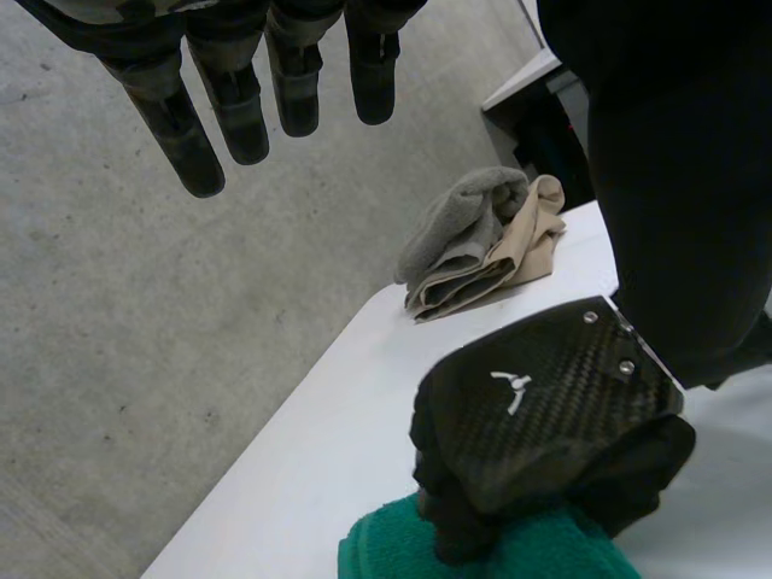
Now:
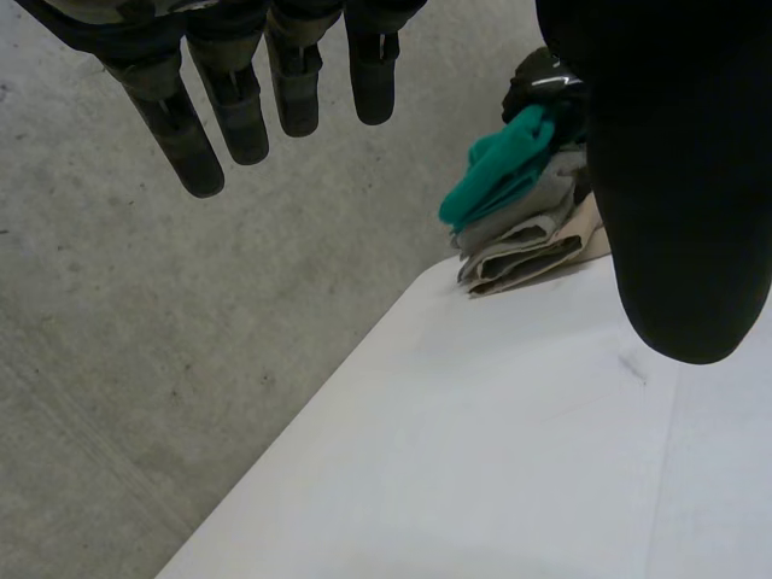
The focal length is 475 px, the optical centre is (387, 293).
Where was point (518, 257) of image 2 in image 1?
[457, 282]
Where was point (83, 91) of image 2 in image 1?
[0, 120]
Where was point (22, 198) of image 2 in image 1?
out of view
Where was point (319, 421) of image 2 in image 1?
[265, 457]
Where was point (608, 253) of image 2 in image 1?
[545, 275]
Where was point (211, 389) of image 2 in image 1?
[149, 430]
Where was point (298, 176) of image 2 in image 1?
[240, 204]
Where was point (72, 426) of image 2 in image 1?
out of view
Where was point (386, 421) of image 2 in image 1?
[332, 455]
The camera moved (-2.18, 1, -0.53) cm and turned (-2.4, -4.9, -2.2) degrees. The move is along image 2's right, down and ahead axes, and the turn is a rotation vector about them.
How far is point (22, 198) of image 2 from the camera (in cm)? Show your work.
In image 1: out of view, so can't triangulate
Depth by eye ≈ 56.2 cm
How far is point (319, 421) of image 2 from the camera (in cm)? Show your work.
In image 1: (265, 457)
Lens distortion: small
Without the rotation = (265, 457) rotated by (2.4, 4.9, 2.2) degrees = (303, 428)
Shift in x = 303 - 319 = -16 px
Pixels from centre = 303 - 387 = -84 px
Depth = (focal length · move right - pixels from centre · move ahead) / shift = (475 · (-2.18) - (-84) · (-0.53)) / (-16) = (-1035.5 - 44.52) / (-16) = -1080.02 / (-16) = 67.5 cm
